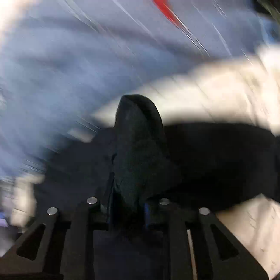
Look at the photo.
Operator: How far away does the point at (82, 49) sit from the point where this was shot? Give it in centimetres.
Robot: 22.3 centimetres
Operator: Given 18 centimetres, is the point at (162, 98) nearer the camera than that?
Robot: No
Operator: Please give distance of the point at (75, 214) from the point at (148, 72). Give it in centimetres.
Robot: 29.0 centimetres
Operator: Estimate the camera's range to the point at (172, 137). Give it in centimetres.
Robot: 20.9 centimetres
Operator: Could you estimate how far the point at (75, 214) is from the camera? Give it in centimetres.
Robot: 6.4 centimetres
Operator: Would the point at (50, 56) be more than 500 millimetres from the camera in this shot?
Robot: No
